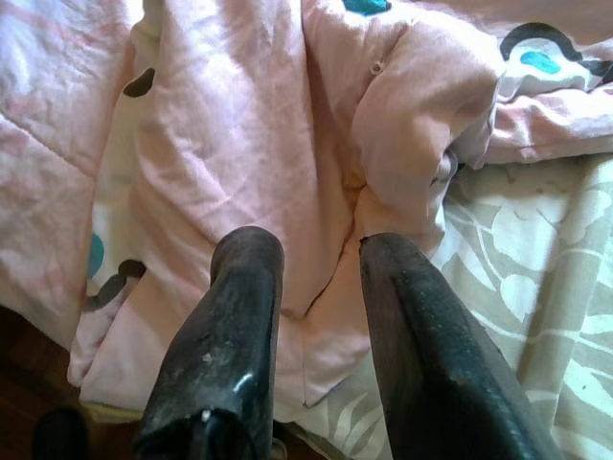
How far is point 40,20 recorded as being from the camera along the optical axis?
260 millimetres

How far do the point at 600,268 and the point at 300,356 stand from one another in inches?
8.51

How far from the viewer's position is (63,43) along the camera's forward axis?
25.7 cm

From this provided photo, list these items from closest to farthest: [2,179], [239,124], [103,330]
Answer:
[239,124] → [103,330] → [2,179]

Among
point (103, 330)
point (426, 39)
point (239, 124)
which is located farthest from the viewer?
point (103, 330)

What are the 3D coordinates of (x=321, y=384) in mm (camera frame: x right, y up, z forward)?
(10, -91, 221)

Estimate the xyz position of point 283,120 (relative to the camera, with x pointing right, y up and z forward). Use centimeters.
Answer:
(-0.9, 5.2, 18.4)

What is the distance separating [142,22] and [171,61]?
0.261 feet

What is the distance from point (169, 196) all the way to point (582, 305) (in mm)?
267

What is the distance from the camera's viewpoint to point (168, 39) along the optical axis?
171mm

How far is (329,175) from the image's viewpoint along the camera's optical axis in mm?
194

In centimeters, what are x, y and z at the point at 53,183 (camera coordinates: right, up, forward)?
(-15.8, 2.8, 24.0)

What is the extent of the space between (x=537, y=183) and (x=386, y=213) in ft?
0.494

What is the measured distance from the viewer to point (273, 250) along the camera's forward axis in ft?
0.286

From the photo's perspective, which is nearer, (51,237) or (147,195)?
(147,195)

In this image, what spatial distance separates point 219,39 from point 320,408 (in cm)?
22.5

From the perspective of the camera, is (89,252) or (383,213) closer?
(383,213)

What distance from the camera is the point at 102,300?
0.697ft

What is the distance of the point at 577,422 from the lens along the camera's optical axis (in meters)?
0.237

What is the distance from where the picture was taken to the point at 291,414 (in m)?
0.250

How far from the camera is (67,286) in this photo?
240mm

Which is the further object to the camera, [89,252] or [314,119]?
[89,252]

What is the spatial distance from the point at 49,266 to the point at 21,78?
0.126 metres
